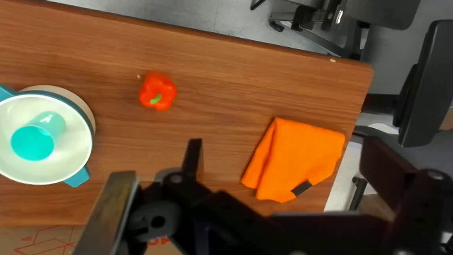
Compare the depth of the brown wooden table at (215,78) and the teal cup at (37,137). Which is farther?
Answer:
the brown wooden table
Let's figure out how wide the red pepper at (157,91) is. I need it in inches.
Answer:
1.8 in
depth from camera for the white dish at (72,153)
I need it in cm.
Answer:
41.2 cm
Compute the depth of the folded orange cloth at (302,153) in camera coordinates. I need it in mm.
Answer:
511 mm
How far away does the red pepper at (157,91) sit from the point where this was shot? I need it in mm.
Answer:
377 mm
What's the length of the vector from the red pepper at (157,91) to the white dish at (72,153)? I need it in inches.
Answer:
6.2 in
